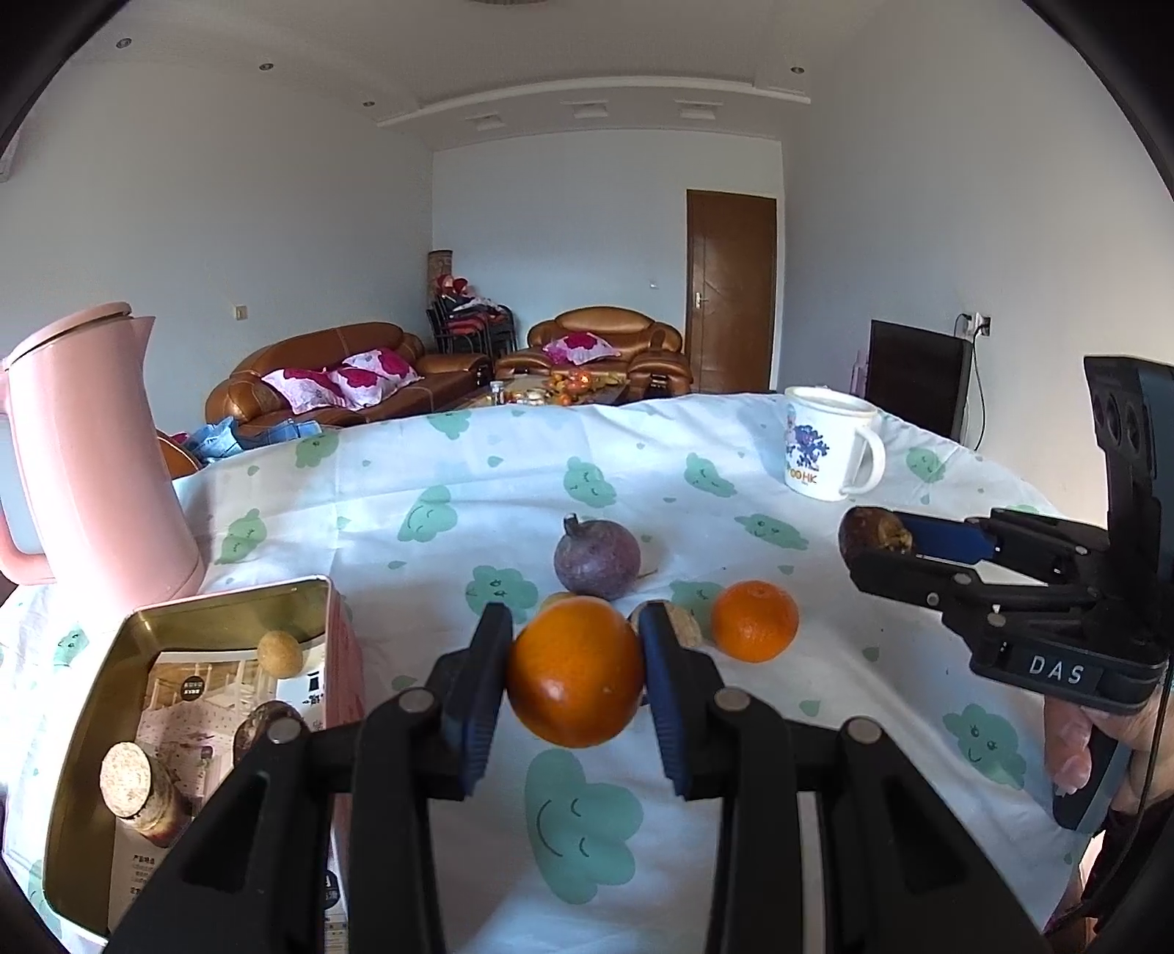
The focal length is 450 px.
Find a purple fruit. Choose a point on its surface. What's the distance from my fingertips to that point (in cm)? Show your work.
Where the fingertips would meet: at (573, 619), depth ≈ 13.1 cm
Purple fruit: at (596, 555), depth ≈ 25.1 cm
Ahead = object depth - fingertip depth = 25.1 - 13.1 = 12.0 cm
Right of the fingertips ≈ 1.3 cm
Down from the fingertips ≈ -0.5 cm
Total distance = sqrt(ahead^2 + right^2 + down^2) = sqrt(12.0^2 + 1.3^2 + (-0.5)^2) = 12.1 cm
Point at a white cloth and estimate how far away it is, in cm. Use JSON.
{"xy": [434, 514], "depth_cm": 35.9}
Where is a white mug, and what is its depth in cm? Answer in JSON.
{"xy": [829, 425], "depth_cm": 36.2}
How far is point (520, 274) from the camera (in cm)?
406.5
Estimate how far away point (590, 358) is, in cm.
340.2
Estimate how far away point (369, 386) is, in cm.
245.5
